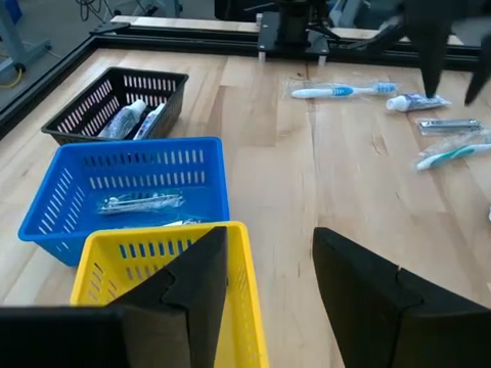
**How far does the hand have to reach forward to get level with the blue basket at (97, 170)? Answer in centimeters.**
21.5 centimeters

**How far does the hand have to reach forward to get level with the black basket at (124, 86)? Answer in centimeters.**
36.9 centimeters

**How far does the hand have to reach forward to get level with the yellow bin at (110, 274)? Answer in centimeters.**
11.4 centimeters

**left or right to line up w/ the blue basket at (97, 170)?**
Left

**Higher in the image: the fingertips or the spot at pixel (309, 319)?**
The fingertips

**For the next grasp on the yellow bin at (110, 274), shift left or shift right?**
Left

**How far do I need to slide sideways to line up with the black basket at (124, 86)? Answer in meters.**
Left 0.171 meters

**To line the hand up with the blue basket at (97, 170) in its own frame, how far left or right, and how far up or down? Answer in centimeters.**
Left 15.4 centimeters, down 4.0 centimeters

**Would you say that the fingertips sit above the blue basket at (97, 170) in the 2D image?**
No

